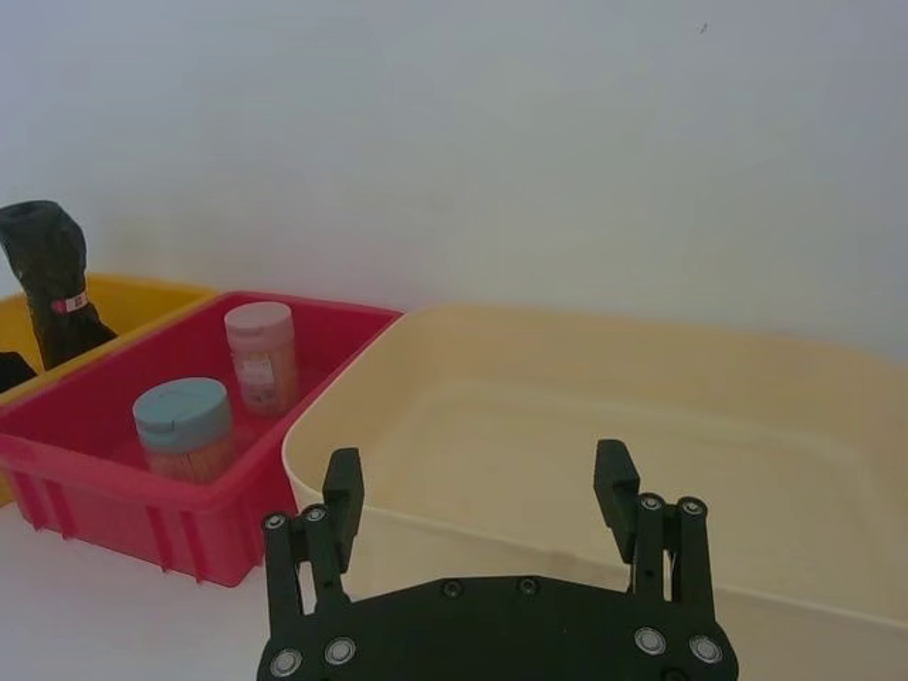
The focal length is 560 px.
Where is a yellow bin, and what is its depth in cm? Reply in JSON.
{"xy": [144, 298], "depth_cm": 53.7}
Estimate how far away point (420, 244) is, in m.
0.471
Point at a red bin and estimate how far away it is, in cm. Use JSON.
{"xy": [100, 490], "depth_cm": 27.9}
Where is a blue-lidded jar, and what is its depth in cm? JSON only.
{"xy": [182, 427], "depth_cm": 30.1}
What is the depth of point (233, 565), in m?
0.295
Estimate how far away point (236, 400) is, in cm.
46.5
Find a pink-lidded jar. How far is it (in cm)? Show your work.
Location: (258, 356)
Edges: (232, 365), (295, 353)
Span in the image = √((295 − 232)² + (365 − 353)²) = 64 px
Physical span ≈ 4.8 cm
Distance from the camera = focal length × physical span ÷ span in the image = 560 × 4.8 ÷ 64 = 42.0 cm
